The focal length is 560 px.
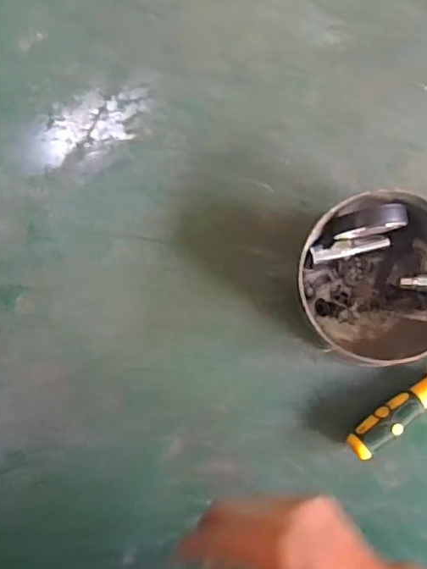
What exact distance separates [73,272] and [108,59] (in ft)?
0.742

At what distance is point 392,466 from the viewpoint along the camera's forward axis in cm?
51.9

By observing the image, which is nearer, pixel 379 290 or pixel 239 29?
pixel 379 290

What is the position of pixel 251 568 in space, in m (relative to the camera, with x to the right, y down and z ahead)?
(0.025, 0.191, 0.352)

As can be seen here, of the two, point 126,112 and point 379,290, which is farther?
point 126,112

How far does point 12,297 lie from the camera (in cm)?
57.6

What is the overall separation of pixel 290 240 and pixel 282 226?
1.6 centimetres

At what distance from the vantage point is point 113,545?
1.724 feet

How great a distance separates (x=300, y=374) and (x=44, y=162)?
341 mm

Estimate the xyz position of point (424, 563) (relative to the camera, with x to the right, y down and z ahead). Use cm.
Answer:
(20.3, 26.8, 49.7)

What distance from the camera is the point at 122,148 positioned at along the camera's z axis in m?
0.601

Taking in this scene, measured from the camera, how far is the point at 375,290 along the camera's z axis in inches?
21.36

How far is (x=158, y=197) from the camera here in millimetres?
587

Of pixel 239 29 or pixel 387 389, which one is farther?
pixel 239 29

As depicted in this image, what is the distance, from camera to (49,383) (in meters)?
0.560

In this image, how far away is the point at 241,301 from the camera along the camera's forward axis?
1.843 feet

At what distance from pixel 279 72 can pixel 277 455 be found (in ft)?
1.288

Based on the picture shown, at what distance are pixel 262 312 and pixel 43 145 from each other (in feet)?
0.934

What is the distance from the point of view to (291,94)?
0.601 meters

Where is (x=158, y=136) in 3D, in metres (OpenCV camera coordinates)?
(-0.056, -0.149, 0.602)

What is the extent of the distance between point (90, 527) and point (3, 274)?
269 millimetres
